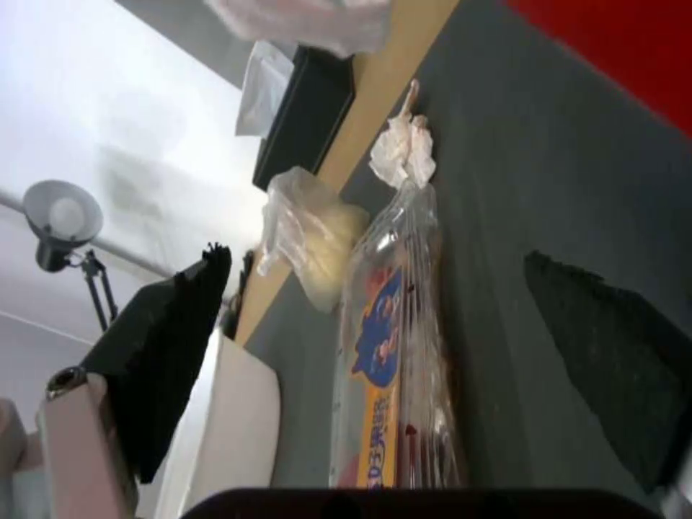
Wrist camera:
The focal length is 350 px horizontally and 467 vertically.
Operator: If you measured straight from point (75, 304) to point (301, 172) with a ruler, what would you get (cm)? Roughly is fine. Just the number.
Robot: 110
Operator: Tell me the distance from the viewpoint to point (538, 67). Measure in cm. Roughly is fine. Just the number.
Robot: 23
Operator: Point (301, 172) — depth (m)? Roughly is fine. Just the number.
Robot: 0.36
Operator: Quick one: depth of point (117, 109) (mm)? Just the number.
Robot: 751
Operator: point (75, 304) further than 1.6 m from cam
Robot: Nope
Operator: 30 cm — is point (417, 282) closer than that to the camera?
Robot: Yep
